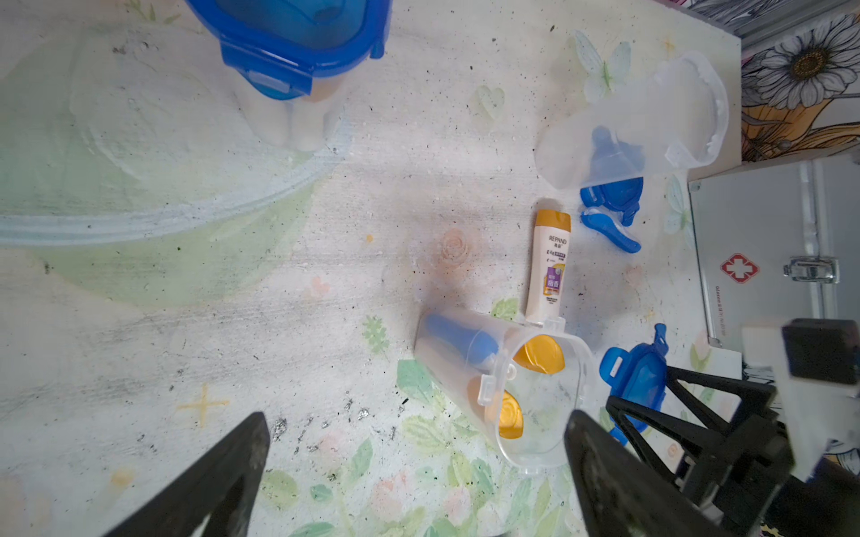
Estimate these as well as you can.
From the jaws, how far left or right is the white bottle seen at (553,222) in centimeters? Round it. Digits only. Count right as positive.

+15

Looking down the gripper's axis, how far ahead of the tips is the white bottle in centimeters? Round it. Digits only.

25

